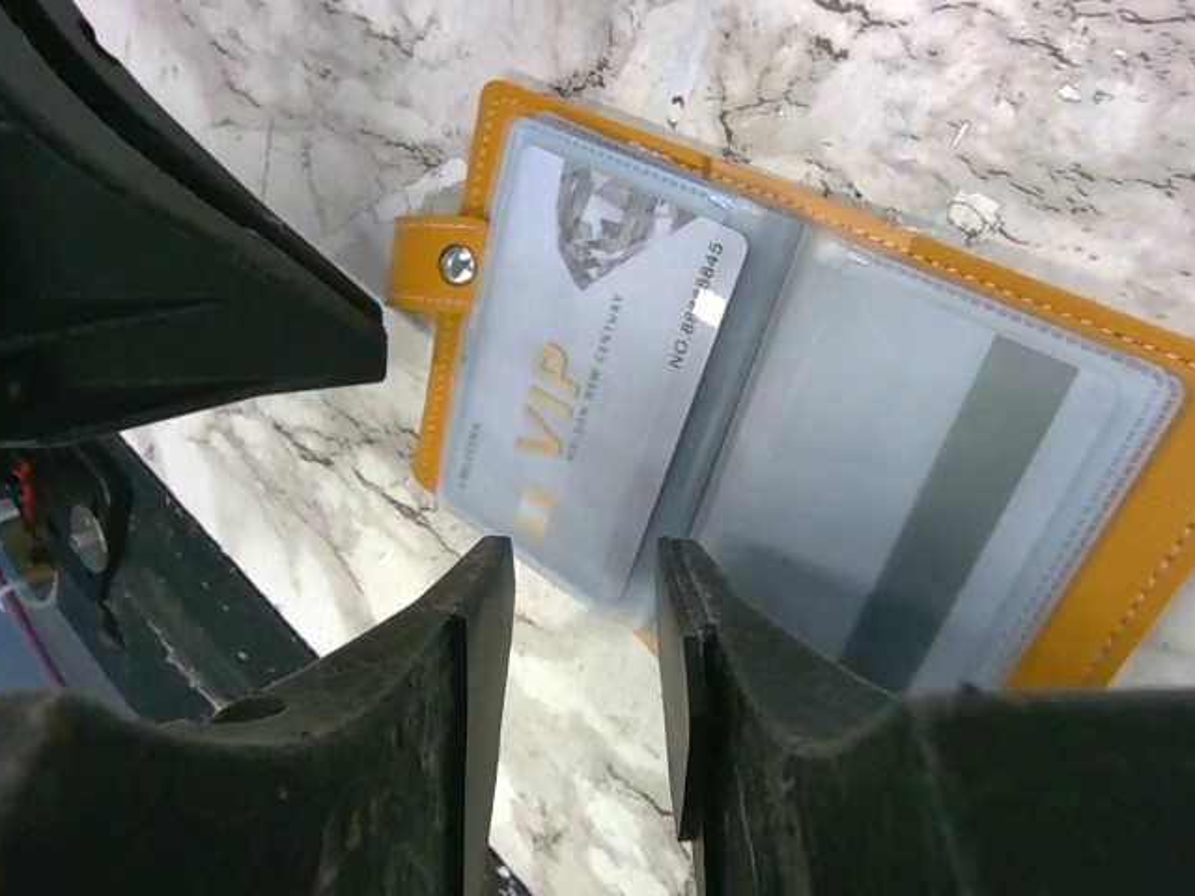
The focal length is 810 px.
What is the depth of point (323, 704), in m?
0.07
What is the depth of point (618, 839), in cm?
21.0
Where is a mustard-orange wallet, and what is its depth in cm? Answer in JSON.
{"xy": [956, 458], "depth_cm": 13.0}
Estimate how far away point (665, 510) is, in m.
0.17
